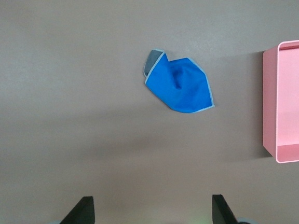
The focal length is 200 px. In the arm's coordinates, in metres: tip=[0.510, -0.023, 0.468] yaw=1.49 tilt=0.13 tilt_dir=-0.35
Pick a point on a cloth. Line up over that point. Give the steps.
Cloth: at (179, 86)
Spot straight below the gripper: (167, 108)
Gap right in the picture ≈ 0.035 m
Gap up in the picture ≈ 0.070 m
Picture right, in the arm's axes = (cos(yaw), sin(yaw)) = (cos(1.49), sin(1.49)) = (0.081, 0.997)
Picture up, in the arm's axes = (-sin(yaw), cos(yaw)) = (-0.997, 0.081)
Move = gap right × picture right + gap up × picture up = 0.035 × (0.081, 0.997) + 0.070 × (-0.997, 0.081) = (-0.067, 0.041) m
Goal = tip + move = (0.510, -0.023) + (-0.067, 0.041) = (0.443, 0.018) m
Length of the move = √((-0.067)² + 0.041²) = 0.079 m
Already lined up (within 0.02 m)? 0.079 ≥ 0.02, so no
